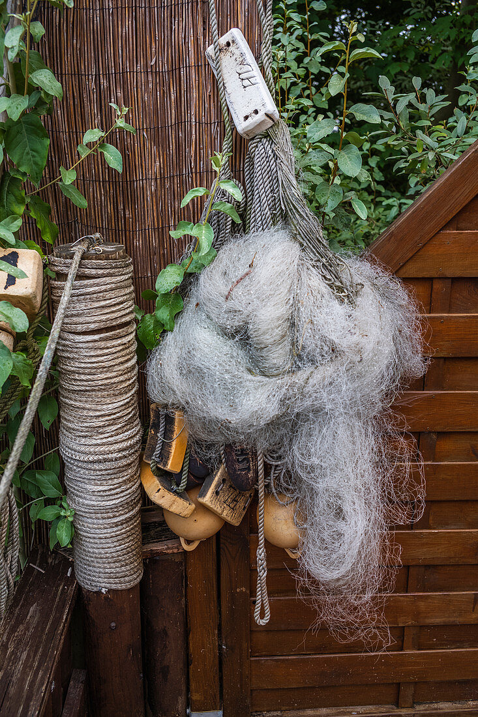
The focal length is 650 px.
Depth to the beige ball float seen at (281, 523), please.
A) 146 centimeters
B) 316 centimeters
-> A
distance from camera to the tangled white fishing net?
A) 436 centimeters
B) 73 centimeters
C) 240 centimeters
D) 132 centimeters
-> D
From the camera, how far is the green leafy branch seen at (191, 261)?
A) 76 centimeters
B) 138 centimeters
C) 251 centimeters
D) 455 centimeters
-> B
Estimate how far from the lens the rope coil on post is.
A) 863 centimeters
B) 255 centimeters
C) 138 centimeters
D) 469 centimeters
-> C
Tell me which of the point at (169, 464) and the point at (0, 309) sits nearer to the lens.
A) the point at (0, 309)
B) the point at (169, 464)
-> A
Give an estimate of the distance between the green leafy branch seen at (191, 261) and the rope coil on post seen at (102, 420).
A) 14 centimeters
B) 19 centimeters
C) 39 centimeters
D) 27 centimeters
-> C
